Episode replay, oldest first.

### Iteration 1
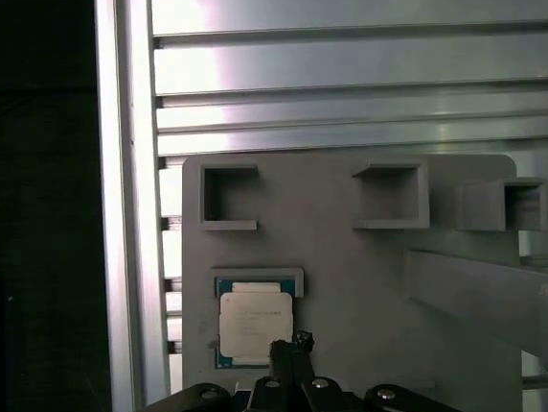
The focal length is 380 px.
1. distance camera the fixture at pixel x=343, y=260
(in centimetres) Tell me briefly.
I'd say 24.3 centimeters.
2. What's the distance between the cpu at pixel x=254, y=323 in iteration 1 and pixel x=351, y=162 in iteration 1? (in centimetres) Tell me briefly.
About 11.7 centimeters, straight-line.

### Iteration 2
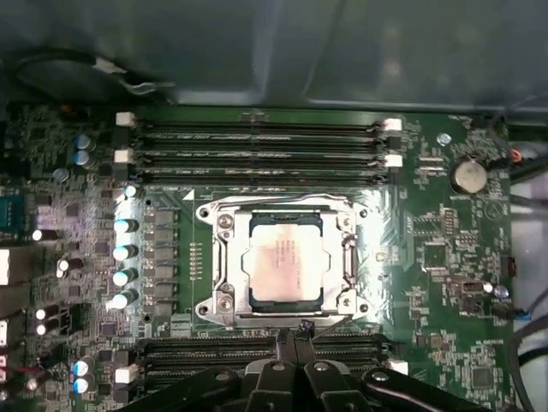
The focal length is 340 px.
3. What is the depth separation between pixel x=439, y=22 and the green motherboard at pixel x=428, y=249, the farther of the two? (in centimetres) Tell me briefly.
8.8 centimeters behind.
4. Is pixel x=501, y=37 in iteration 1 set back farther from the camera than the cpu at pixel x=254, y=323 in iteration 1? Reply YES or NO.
YES
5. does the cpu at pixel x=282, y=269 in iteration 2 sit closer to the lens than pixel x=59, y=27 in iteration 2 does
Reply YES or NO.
NO
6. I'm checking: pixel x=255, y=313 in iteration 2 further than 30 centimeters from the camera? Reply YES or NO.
NO
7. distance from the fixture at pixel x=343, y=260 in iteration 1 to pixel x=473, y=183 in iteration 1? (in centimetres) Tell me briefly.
Around 9.4 centimeters, point to point.
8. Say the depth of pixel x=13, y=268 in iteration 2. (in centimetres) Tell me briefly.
Depth: 16.8 centimeters.
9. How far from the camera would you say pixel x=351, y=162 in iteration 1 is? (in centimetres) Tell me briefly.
It's roughly 24.6 centimeters from the lens.
